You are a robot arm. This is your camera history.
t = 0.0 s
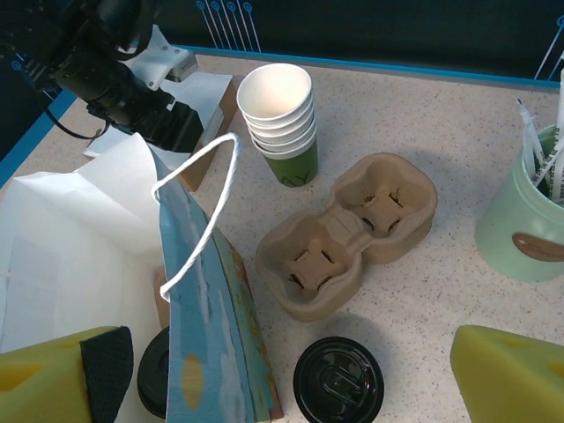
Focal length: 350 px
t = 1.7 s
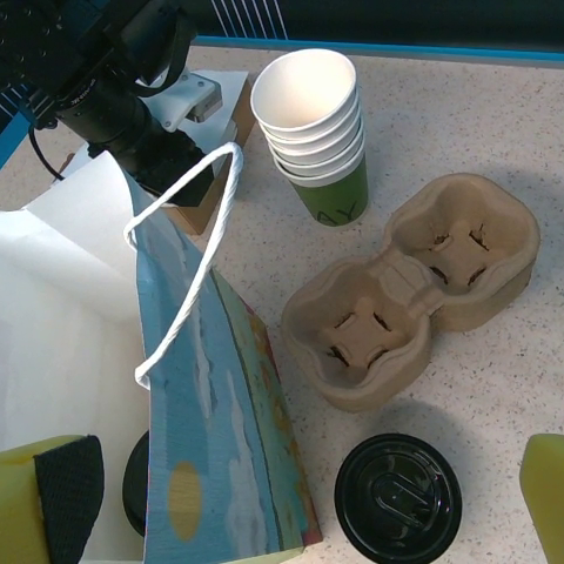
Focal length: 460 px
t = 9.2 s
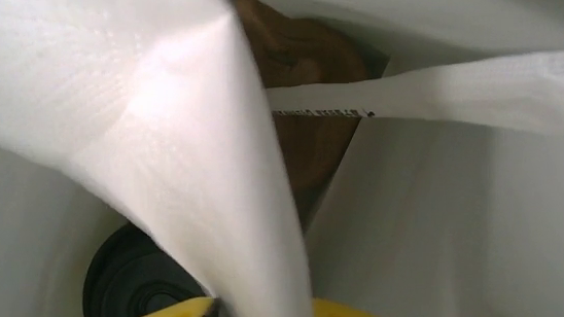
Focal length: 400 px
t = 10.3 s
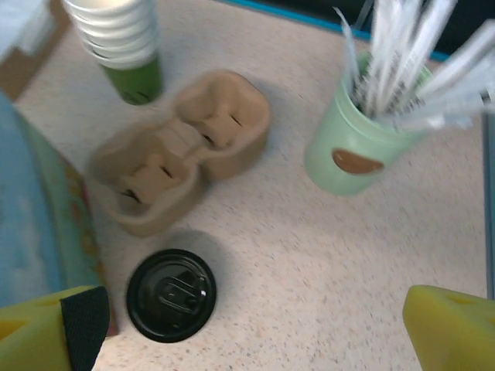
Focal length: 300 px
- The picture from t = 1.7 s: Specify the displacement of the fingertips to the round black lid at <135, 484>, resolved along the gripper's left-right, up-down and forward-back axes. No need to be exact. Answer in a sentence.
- Relative to the gripper's fingertips, the round black lid at <135, 484> is positioned 4in left, 7in down and 6in forward.
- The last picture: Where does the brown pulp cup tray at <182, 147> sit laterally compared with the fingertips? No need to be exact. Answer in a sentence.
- Relative to the jaws, the side-to-side position of the brown pulp cup tray at <182, 147> is 3in left.
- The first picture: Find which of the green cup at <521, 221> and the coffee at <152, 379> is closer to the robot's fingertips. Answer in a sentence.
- Measured against the green cup at <521, 221> and the coffee at <152, 379>, the gripper tips sit closer to the coffee.
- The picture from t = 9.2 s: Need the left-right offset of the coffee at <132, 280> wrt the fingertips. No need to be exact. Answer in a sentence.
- To line the gripper up with the coffee at <132, 280>, it needs to move 2in left.
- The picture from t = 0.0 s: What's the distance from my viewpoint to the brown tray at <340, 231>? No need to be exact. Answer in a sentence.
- The distance between the lens and the brown tray at <340, 231> is 15in.
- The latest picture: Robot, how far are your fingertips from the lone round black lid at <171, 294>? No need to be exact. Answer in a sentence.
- From the end effector fingertips to the lone round black lid at <171, 294> it is 10in.
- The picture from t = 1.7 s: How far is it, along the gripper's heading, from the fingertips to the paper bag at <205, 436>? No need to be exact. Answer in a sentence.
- The approach-axis offset between the TCP and the paper bag at <205, 436> is 4in.
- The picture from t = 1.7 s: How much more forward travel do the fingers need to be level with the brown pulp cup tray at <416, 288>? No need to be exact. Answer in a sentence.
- For the fingertips to be even with the brown pulp cup tray at <416, 288>, the arm must advance 10in.
